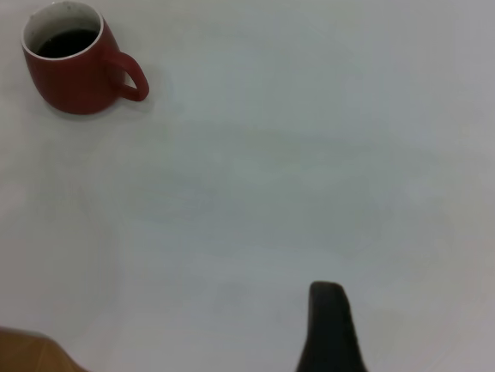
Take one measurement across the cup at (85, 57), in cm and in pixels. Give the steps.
Physical size ≈ 9.6 cm
Edges: (39, 93), (113, 37)
Apparent size = √((113 − 39)² + (93 − 37)²) = 93 px
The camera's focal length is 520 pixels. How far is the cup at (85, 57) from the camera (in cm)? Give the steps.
Distance = focal length × physical size ÷ apparent size = 520 × 9.6 ÷ 93 = 53.7 cm
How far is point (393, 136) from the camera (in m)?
0.556
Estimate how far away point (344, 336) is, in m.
0.099
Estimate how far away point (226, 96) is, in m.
0.580
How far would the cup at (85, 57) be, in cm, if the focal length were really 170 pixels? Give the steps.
Distance = focal length × physical size ÷ apparent size = 170 × 9.6 ÷ 93 = 17.5 cm
